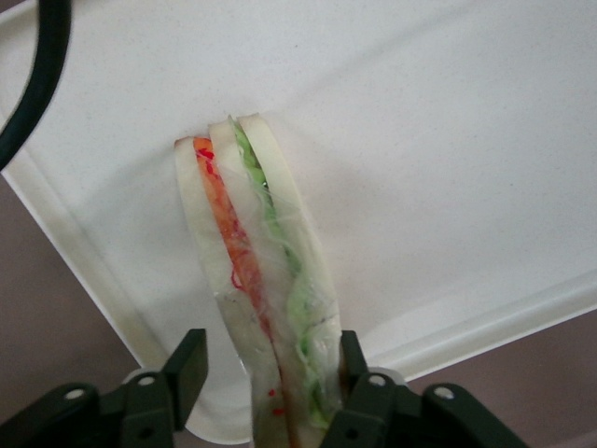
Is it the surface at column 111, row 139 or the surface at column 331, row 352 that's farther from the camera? surface at column 111, row 139
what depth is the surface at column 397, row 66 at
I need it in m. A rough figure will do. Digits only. 0.18
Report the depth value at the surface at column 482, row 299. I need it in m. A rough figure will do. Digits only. 0.22
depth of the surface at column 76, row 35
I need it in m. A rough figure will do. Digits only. 0.17
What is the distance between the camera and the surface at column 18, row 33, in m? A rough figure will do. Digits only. 0.16
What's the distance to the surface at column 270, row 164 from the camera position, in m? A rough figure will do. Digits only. 0.15
